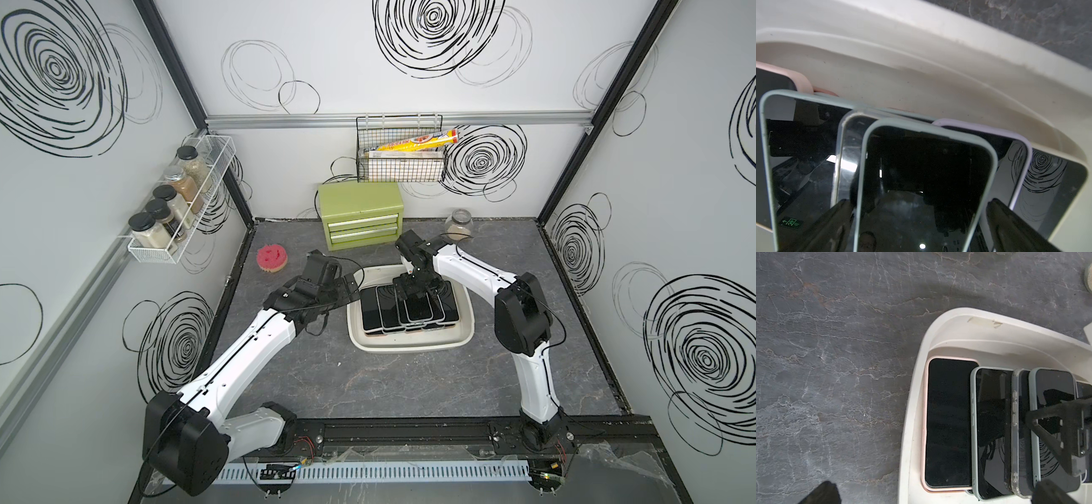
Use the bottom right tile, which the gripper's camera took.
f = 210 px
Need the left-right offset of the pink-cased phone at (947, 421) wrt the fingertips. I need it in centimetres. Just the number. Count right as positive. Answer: 1.5
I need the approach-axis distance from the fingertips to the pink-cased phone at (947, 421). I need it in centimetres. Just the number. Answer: 13.9
